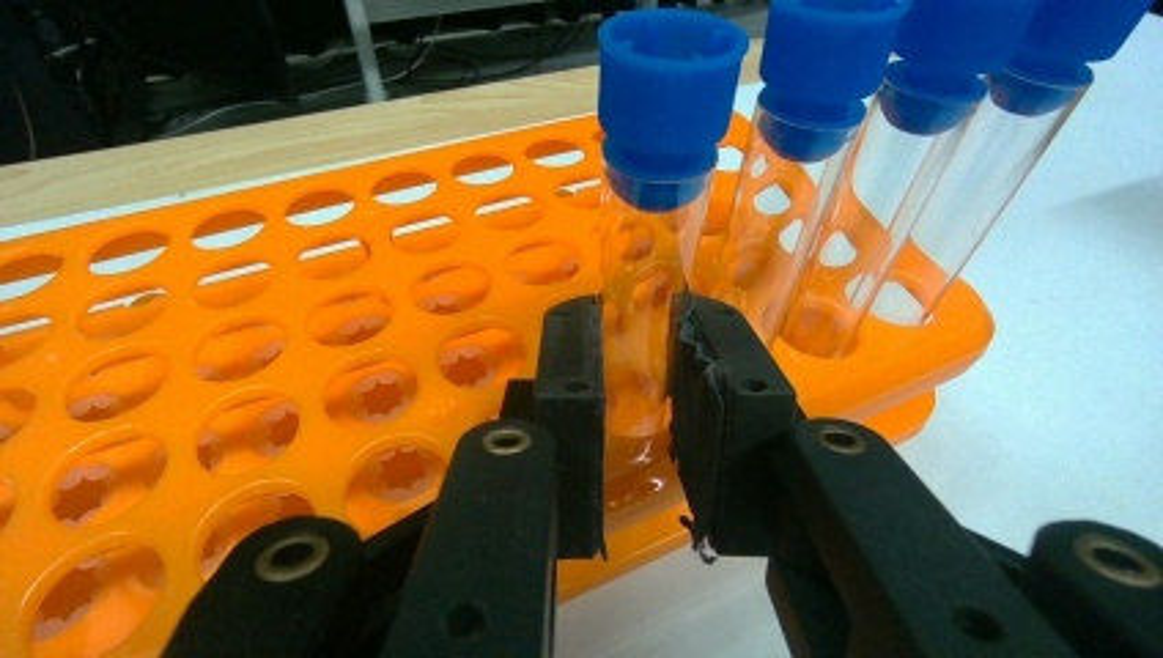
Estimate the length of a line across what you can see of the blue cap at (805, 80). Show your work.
Physical size ≈ 1.4 cm
Edge pixels: (763, 80), (879, 80)
Size in pixels = 879 - 763 = 116 px
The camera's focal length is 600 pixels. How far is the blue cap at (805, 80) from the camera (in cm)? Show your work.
Depth = focal length · physical size / size in pixels = 600 · 1.4 / 116 = 7.2 cm
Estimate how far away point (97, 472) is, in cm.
10.6
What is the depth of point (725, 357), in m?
0.079
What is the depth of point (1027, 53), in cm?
8.9
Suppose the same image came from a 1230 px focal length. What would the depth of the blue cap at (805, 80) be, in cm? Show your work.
Depth = focal length · physical size / size in pixels = 1230 · 1.4 / 116 = 14.8 cm
